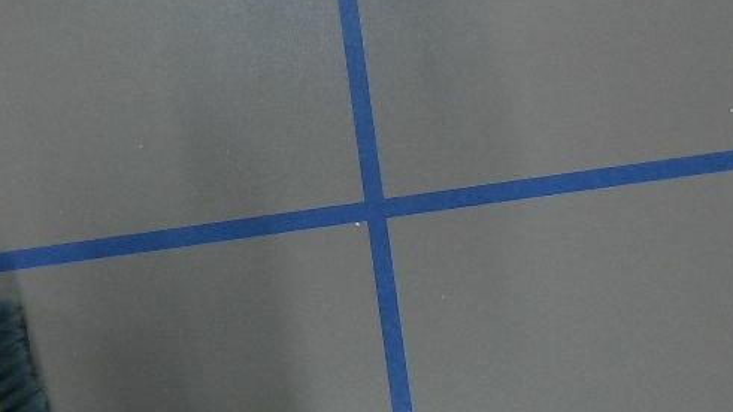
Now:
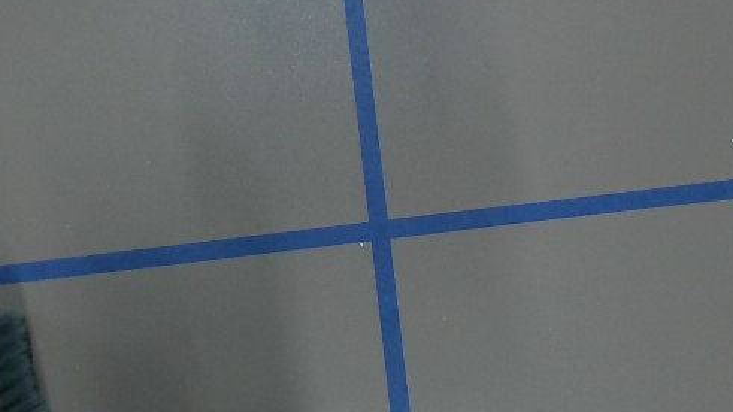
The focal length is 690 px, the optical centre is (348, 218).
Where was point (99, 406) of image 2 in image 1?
[97, 392]
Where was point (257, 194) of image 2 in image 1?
[251, 176]
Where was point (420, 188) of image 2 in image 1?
[415, 166]
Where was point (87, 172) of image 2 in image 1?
[78, 157]
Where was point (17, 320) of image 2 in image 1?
[12, 307]
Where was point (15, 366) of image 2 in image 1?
[12, 353]
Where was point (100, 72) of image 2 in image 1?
[89, 55]
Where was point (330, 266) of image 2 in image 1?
[326, 247]
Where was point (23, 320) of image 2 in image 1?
[18, 307]
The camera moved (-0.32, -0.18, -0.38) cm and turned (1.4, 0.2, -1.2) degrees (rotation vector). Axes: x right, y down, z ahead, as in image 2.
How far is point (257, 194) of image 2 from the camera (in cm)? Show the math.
In image 1: (251, 176)
Lens distortion: small
Without the rotation = (251, 176) rotated by (-1.4, -0.2, 1.2) degrees = (249, 191)
Shift in x = 249 - 257 = -8 px, too small to triangulate
Depth by eye ≈ 35.6 cm
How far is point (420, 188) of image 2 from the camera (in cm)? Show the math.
In image 1: (415, 166)
Lens distortion: small
Without the rotation = (415, 166) rotated by (-1.4, -0.2, 1.2) degrees = (413, 184)
Shift in x = 413 - 420 = -7 px, too small to triangulate
Depth by eye ≈ 35.4 cm
